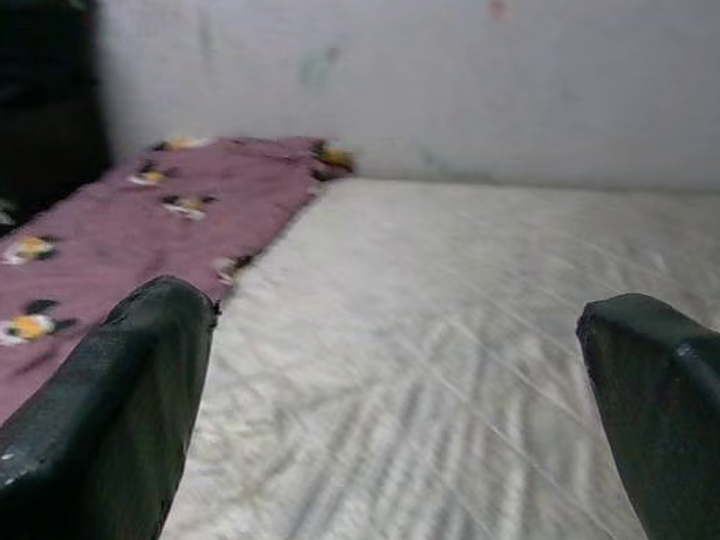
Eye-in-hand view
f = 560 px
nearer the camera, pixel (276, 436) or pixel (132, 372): pixel (132, 372)
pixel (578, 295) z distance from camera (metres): 0.897
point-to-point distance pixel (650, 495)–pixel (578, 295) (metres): 0.870
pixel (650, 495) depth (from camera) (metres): 0.082
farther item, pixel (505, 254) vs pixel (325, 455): pixel (505, 254)
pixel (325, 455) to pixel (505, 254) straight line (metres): 0.559
